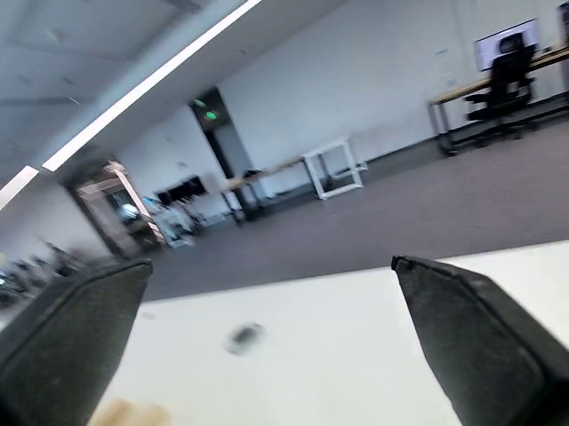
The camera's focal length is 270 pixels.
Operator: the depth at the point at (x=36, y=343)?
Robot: approx. 2.0 inches
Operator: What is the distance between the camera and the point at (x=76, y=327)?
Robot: approx. 2.4 inches
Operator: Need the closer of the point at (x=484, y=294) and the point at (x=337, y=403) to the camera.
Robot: the point at (x=484, y=294)
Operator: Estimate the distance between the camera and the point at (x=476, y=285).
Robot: approx. 2.6 inches
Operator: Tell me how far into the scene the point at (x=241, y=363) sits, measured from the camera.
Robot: approx. 12.7 inches
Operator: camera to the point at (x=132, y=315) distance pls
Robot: approx. 3.3 inches
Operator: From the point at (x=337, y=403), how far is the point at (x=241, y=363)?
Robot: approx. 5.2 inches
